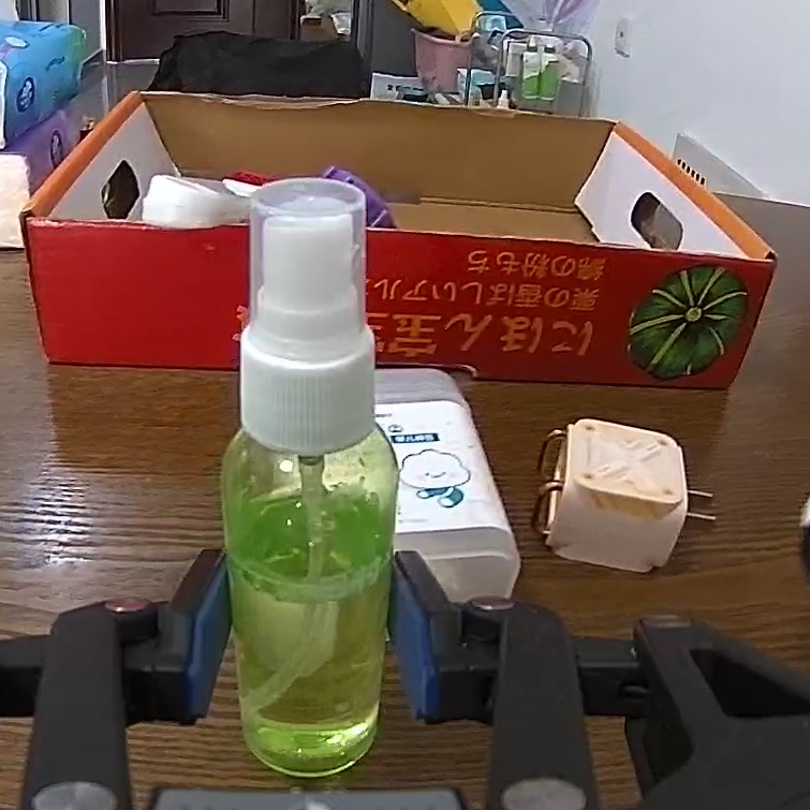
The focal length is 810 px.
So how far away from us is the green spray bottle at [307, 468] in this picture? Give it in centimeters. Return JSON.

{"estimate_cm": 12.2}

I need the width of the green spray bottle at [307, 468]. Give it in centimeters. Return JSON.

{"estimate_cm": 2.8}

